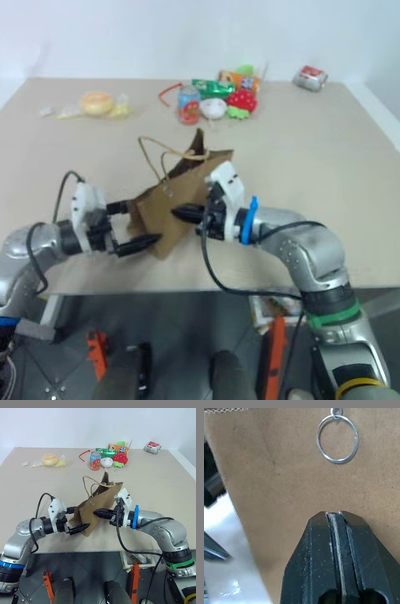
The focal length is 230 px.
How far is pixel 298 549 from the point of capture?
0.238 ft

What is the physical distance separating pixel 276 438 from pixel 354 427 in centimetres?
3.2

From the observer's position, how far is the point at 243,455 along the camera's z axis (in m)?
0.103

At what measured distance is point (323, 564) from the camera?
63 millimetres

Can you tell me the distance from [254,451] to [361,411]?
0.047 m

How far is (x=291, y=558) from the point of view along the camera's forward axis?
70 millimetres

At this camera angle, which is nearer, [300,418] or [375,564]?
[375,564]

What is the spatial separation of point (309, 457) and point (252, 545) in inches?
2.32

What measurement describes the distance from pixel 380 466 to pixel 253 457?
5.4 cm

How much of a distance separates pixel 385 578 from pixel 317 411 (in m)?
0.063

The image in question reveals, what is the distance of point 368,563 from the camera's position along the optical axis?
63mm

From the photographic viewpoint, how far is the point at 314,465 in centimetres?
9.7

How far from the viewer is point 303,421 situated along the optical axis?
9.0 centimetres

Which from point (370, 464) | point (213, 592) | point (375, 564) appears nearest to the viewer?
point (375, 564)

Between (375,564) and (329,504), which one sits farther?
(329,504)

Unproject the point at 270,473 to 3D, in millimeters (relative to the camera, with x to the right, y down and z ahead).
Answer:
(-14, -15, 104)

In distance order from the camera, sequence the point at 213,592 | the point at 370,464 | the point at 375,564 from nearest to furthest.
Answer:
the point at 375,564
the point at 370,464
the point at 213,592

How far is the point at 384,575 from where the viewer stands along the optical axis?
2.42 inches

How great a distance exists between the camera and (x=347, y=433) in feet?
0.287

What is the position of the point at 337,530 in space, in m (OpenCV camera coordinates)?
(0.012, 0.008, 0.077)

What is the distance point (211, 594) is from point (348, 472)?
0.159m

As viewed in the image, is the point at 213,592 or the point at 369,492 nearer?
the point at 369,492

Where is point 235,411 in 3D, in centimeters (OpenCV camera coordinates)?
(-2.8, -4.0, 9.7)
